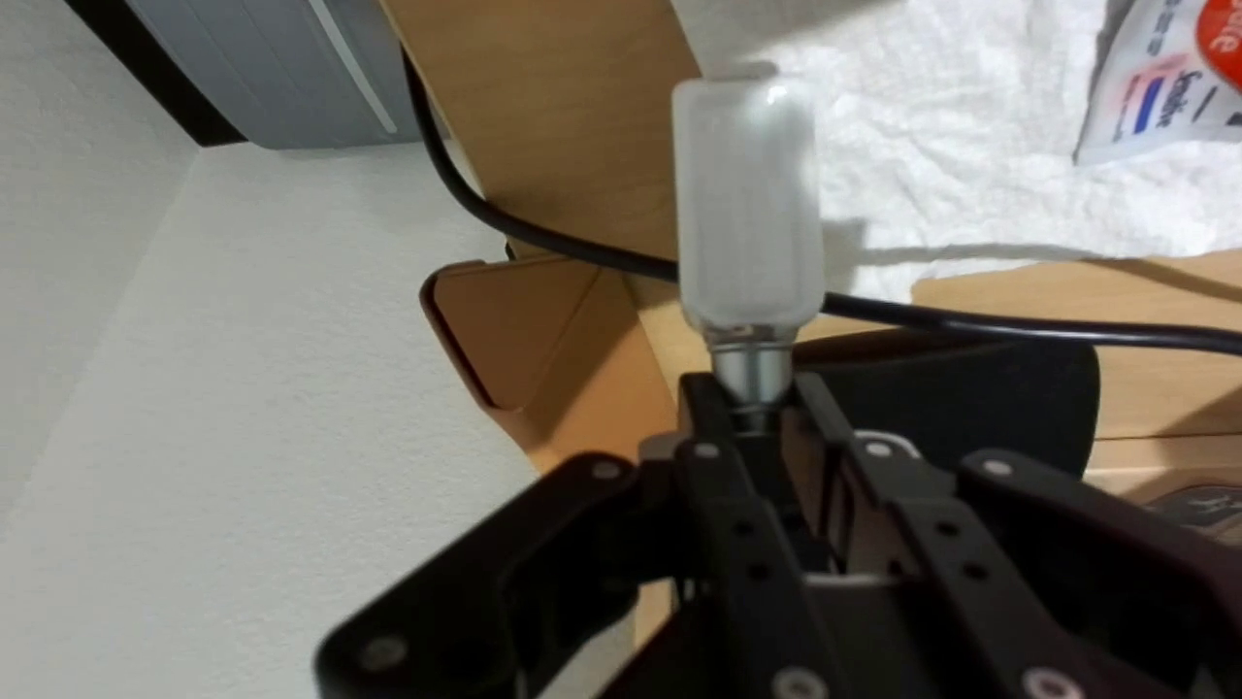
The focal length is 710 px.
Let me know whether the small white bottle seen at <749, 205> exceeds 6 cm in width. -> No.
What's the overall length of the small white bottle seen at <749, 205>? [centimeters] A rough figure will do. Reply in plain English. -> At its longest, the small white bottle seen at <749, 205> measures roughly 7 cm.
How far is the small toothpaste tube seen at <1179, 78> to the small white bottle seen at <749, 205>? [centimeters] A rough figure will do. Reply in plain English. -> The estimated distance from the small white bottle seen at <749, 205> to the small toothpaste tube seen at <1179, 78> is 11 cm.
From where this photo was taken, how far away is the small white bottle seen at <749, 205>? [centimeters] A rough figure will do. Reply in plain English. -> Measured from the camera, the small white bottle seen at <749, 205> is 15 cm away.
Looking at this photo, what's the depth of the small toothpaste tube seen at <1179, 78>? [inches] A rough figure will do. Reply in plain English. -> The camera sees the small toothpaste tube seen at <1179, 78> at a depth of 7 in.
